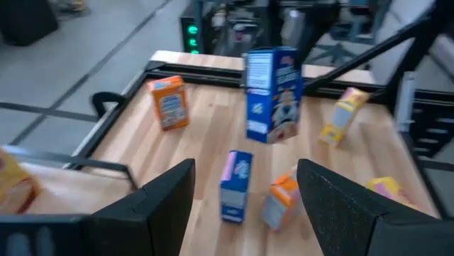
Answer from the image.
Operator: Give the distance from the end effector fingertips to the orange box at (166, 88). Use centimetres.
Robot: 43.7 cm
